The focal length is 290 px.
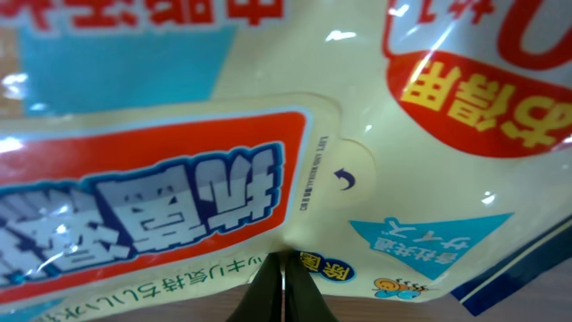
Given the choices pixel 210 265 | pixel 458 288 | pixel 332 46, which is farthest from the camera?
pixel 458 288

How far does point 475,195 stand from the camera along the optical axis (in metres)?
0.082

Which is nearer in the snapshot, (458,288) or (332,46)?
(332,46)

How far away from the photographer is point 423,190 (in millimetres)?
82

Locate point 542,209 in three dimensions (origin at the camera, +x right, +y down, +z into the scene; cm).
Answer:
(7.5, 1.4, 8.3)

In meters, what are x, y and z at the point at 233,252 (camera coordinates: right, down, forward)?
(-0.015, 0.029, 0.090)

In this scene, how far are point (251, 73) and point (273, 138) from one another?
0.053ft

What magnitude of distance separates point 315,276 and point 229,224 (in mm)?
40

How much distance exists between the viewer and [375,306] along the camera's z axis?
0.442ft

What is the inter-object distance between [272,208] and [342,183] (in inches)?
0.84

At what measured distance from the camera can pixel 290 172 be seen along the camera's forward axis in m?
0.077

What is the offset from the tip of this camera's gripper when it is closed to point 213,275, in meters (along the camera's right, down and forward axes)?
(-0.023, 0.004, 0.003)

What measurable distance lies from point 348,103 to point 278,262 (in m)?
0.049

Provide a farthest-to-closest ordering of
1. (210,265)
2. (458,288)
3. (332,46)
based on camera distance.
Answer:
(458,288) → (210,265) → (332,46)

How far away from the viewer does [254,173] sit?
0.074m

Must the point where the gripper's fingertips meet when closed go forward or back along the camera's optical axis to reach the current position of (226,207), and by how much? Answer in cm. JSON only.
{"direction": "back", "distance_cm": 1.8}

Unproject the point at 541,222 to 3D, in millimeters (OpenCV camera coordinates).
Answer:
(78, 19, 86)

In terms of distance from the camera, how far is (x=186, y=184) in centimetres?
7.0

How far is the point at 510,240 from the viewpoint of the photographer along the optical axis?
0.091 metres

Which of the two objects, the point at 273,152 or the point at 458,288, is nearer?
the point at 273,152

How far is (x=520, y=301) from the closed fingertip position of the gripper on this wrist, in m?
0.110

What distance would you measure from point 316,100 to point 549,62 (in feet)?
0.162

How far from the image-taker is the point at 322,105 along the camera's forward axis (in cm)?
6.8

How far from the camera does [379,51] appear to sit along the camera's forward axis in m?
0.061

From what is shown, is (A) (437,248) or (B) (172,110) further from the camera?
(A) (437,248)

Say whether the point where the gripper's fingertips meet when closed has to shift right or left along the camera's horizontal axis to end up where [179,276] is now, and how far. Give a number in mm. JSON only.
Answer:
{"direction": "left", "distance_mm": 33}
